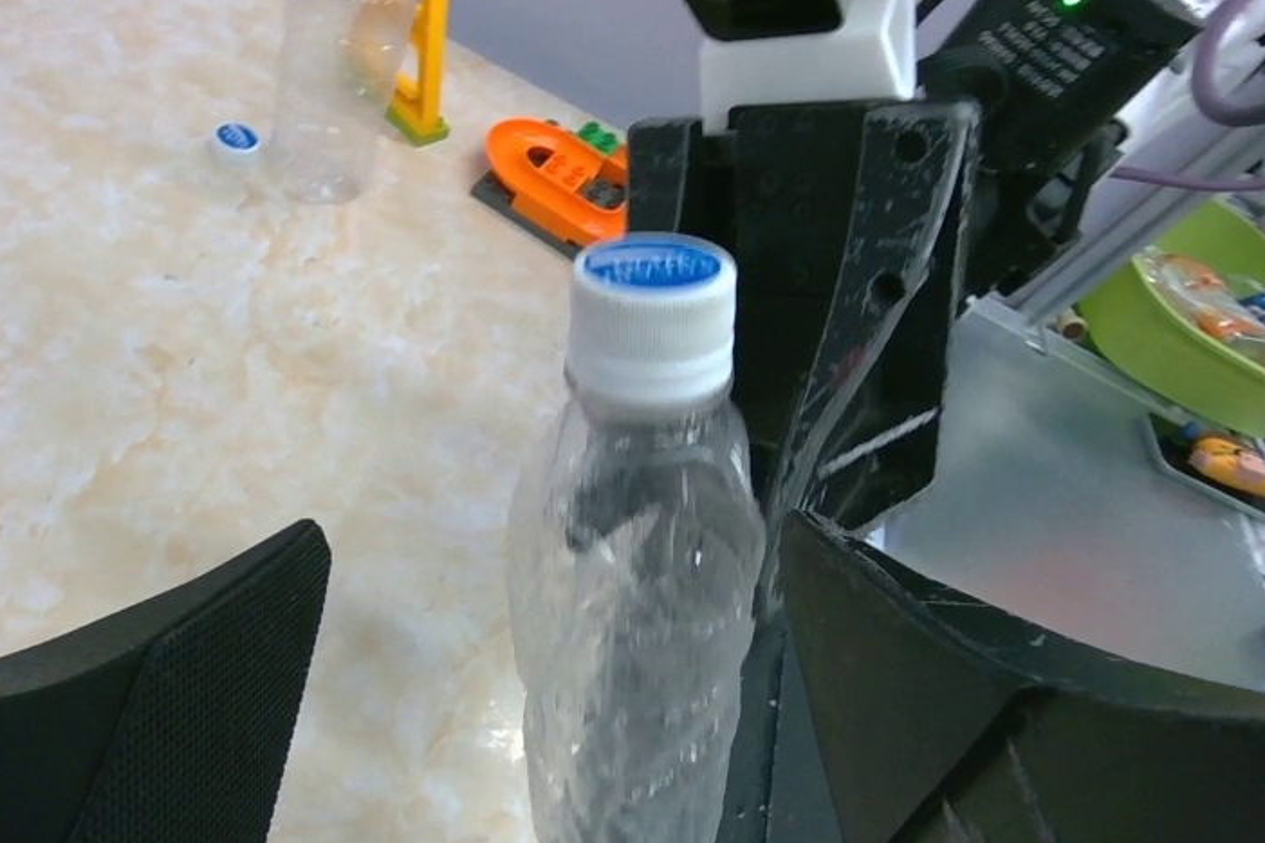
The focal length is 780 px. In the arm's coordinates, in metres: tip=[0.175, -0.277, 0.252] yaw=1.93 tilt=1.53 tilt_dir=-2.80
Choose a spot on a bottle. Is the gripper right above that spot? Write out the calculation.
Bottle: pixel (343, 31)
Going straight down, the gripper lands at: (373, 805)
Error right in the image ≈ -0.089 m
Error up in the image ≈ 0.371 m
Image right, in the arm's axes = (cos(yaw), sin(yaw)) = (cos(1.93), sin(1.93)) = (-0.352, 0.936)
Image up, in the arm's axes = (-sin(yaw), cos(yaw)) = (-0.936, -0.352)
Move = error right · image right + error up · image up = -0.089 · (-0.352, 0.936) + 0.371 · (-0.936, -0.352) = (-0.316, -0.214) m
Target = tip + move = (0.175, -0.277) + (-0.316, -0.214) = (-0.141, -0.491) m
Distance to move = √((-0.316)² + (-0.214)²) = 0.382 m
Lined up (within 0.02 m)? 0.382 ≥ 0.02, so no
